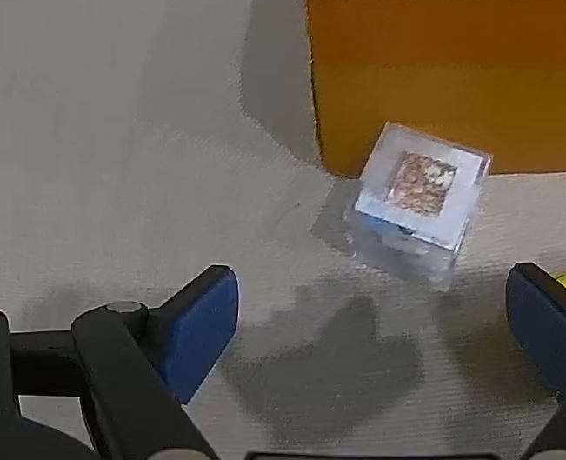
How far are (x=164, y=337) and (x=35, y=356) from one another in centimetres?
2.3

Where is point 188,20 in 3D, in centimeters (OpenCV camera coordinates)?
(-5.9, -12.3, 37.2)

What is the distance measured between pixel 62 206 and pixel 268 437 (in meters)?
0.157

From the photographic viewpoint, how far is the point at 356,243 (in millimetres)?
265

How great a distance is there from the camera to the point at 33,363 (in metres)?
0.096

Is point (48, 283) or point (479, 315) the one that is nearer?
point (479, 315)

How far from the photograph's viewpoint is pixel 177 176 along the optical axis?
1.048ft

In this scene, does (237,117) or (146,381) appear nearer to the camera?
(146,381)

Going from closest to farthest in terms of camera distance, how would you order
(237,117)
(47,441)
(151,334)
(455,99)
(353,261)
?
1. (47,441)
2. (151,334)
3. (455,99)
4. (353,261)
5. (237,117)

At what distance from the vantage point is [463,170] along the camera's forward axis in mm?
242

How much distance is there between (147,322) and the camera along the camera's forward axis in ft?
0.362

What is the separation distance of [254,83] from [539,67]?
163 millimetres

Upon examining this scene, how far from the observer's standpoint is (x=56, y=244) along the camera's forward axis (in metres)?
0.312

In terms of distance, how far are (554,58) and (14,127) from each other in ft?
0.959

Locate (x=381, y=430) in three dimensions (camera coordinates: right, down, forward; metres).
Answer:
(0.037, 0.081, 0.250)

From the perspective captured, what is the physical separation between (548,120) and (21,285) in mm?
256

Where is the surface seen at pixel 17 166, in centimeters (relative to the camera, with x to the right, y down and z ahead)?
(-14.8, -3.0, 33.9)

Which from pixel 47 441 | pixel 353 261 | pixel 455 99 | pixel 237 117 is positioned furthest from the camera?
pixel 237 117

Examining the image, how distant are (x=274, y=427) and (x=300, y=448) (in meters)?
0.014

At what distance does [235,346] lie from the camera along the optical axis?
0.275 meters

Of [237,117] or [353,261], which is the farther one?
[237,117]

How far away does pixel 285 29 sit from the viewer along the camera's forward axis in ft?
1.163

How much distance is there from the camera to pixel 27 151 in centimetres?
34.3
